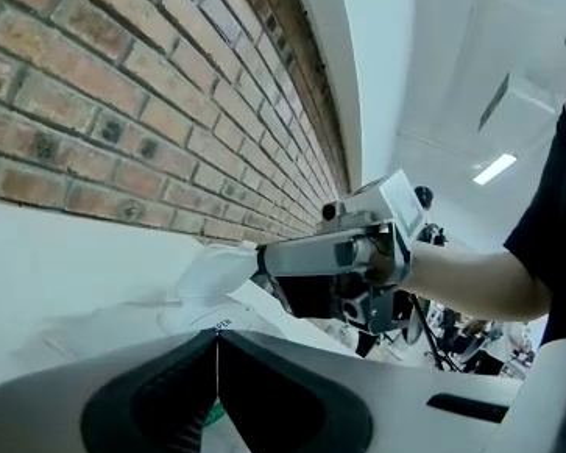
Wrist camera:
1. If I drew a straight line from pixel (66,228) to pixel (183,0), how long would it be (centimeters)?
42.2 cm
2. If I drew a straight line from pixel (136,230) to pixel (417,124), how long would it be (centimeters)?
429.5 cm
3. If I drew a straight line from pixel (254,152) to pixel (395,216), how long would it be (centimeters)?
52.2 cm
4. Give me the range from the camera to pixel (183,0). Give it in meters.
0.273 m
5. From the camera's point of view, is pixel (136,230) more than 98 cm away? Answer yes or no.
no
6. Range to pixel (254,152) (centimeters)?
67.0 cm
